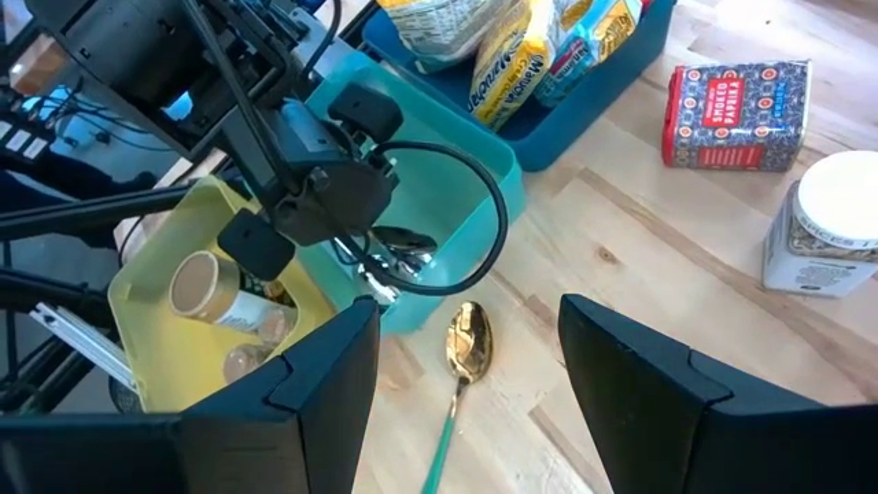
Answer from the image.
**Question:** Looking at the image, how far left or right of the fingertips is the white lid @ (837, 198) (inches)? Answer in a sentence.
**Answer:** The lateral move that lines the hand up with the white lid @ (837, 198) is 6.9 in to the right.

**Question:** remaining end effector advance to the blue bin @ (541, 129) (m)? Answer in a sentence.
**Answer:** Depth-wise, along the approach, the blue bin @ (541, 129) lies in front of the fingers by 0.253 m.

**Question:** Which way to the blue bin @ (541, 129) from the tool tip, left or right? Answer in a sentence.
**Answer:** To center on the blue bin @ (541, 129), the arm must translate right.

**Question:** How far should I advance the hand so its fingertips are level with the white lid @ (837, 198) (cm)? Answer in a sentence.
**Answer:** The approach depth from the fingertips to the white lid @ (837, 198) is about 10.3 cm.

